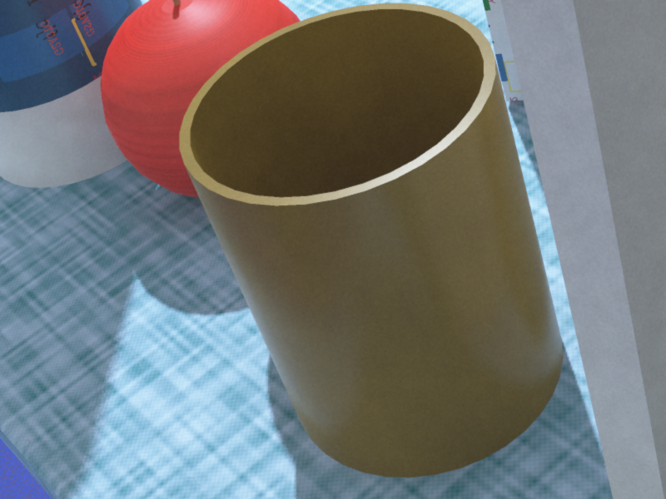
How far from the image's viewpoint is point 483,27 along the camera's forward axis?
1.773ft

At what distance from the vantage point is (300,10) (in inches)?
23.31

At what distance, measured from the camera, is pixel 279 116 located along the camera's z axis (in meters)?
0.383

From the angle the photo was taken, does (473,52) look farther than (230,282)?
No

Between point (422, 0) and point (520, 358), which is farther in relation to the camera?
point (422, 0)

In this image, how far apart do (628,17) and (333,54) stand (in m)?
0.149

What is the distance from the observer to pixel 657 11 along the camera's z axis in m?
0.246

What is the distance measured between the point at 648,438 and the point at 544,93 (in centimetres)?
9.9

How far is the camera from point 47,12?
1.615 feet

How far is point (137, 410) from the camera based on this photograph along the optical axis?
42.9cm

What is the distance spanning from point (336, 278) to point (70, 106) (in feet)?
0.749

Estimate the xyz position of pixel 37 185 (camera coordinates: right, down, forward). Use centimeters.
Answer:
(-12.4, -2.7, 54.3)

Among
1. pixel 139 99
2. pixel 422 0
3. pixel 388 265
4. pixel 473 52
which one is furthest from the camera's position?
pixel 422 0

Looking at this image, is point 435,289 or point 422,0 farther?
point 422,0

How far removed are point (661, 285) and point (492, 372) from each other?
8.5 centimetres

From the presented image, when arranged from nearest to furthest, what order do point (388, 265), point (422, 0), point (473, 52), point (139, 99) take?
point (388, 265) → point (473, 52) → point (139, 99) → point (422, 0)

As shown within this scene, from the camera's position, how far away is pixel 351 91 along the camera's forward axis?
38.6cm

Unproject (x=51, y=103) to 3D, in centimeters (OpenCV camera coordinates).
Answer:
(-11.2, -5.8, 51.4)

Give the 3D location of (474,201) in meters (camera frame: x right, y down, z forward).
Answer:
(0.035, -0.012, 0.325)

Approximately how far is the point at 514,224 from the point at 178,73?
0.156 metres

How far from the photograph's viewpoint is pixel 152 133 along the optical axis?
45.8cm

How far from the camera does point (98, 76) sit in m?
0.517

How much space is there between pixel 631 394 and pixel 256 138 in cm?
14.0
